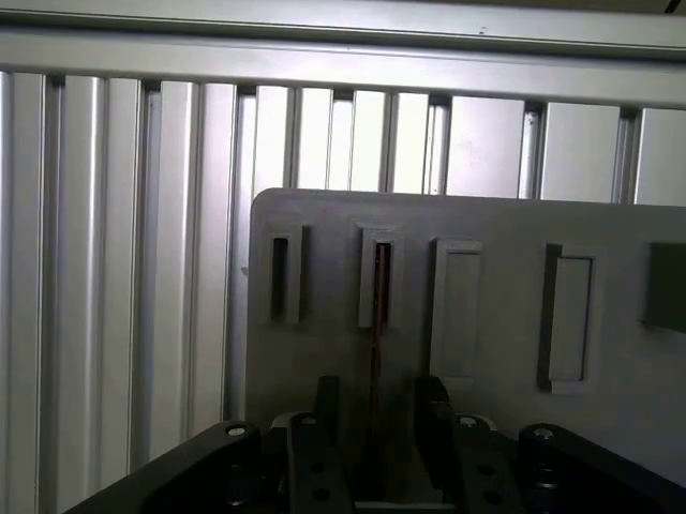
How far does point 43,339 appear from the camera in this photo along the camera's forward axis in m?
0.18

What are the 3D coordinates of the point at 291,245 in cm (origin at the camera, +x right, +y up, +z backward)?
(-1.8, 0.6, -14.8)

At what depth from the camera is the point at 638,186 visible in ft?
0.57

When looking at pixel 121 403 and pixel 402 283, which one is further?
pixel 121 403

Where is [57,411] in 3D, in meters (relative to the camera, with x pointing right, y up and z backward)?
(-0.124, -0.065, -0.182)

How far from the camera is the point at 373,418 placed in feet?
0.55

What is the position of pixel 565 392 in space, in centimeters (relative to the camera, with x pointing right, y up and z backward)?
(8.6, -5.1, -16.2)

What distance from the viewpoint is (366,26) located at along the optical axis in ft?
0.56

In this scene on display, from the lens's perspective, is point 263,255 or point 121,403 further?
point 121,403

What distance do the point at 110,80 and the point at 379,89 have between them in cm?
11.2

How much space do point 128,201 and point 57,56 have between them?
0.07m

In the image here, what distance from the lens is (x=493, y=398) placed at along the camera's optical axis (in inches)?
6.74

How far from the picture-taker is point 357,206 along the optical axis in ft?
0.55

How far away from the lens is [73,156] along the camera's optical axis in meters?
0.17

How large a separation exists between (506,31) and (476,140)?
45mm

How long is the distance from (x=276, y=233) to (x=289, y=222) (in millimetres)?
18

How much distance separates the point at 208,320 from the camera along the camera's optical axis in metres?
0.18

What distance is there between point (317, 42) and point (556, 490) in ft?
0.58

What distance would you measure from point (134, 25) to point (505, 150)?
16.1 cm

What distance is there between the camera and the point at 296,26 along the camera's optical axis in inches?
6.72
